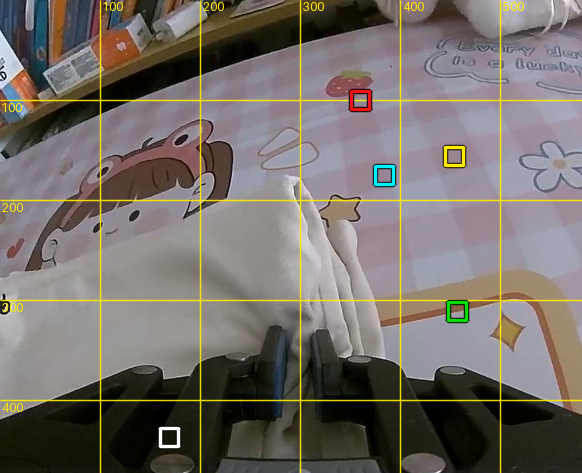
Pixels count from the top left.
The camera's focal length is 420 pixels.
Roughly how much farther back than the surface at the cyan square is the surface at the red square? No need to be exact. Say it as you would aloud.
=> Two inches.
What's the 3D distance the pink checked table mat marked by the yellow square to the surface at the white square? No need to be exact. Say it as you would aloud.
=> Nine inches.
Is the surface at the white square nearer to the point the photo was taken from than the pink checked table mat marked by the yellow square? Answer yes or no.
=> Yes.
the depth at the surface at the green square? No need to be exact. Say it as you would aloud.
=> Seven inches.
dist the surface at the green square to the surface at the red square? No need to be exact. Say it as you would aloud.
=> Seven inches.
